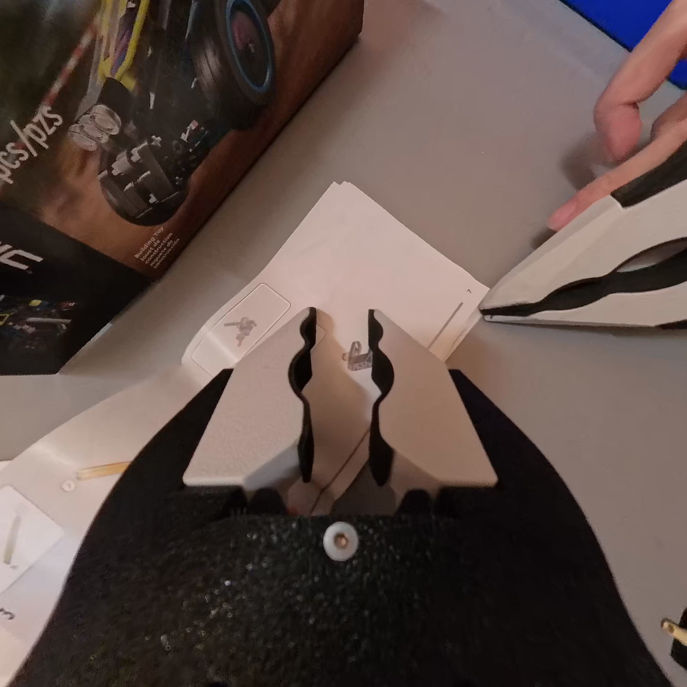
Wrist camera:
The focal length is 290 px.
camera proximity the spot at (65, 53) vs the spot at (598, 151): The spot at (65, 53)
distance from camera to the spot at (52, 674): 0.040 m
depth to the spot at (668, 502): 0.145 m
nearer the camera, the spot at (470, 356) or the spot at (141, 209): The spot at (141, 209)
the spot at (284, 214) camera depth: 0.161 m
